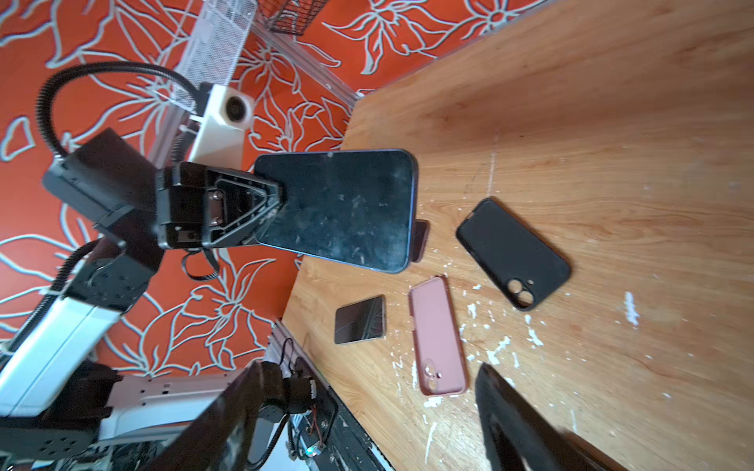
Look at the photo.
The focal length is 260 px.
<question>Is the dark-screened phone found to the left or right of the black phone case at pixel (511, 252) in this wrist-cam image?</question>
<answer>left</answer>
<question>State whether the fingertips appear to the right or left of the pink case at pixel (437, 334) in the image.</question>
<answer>left</answer>
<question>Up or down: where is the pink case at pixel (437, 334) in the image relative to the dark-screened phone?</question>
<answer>down</answer>
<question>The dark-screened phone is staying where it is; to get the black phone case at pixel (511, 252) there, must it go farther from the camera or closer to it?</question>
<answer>closer</answer>
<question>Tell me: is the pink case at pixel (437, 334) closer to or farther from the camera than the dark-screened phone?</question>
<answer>farther</answer>
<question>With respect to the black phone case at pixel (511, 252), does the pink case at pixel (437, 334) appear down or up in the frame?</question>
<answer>down</answer>
